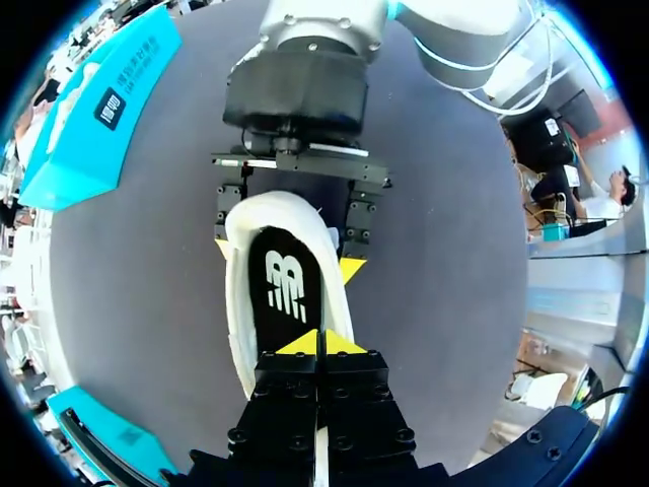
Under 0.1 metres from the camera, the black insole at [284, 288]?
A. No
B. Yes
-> A
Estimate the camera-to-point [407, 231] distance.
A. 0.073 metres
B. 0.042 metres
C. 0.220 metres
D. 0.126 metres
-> C
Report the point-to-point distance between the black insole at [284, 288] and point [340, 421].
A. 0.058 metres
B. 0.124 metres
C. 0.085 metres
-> B
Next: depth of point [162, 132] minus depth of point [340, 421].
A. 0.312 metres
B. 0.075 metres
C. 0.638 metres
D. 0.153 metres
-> D
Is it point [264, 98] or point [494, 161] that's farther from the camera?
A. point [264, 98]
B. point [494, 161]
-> B
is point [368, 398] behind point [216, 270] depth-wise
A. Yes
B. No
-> B
